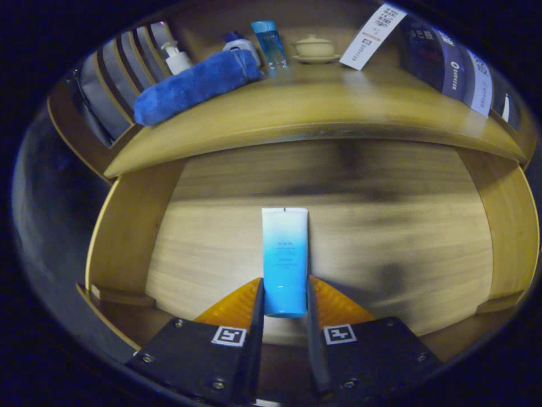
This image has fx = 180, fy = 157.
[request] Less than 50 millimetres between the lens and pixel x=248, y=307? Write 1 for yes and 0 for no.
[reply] 0
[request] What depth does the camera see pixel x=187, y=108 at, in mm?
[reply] 195 millimetres
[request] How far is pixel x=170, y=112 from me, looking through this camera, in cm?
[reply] 18.2 centimetres
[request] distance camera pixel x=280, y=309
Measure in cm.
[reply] 11.3 centimetres
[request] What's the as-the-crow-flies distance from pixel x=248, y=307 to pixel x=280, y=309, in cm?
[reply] 3.1 centimetres
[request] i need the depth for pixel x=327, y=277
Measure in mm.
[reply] 164 millimetres
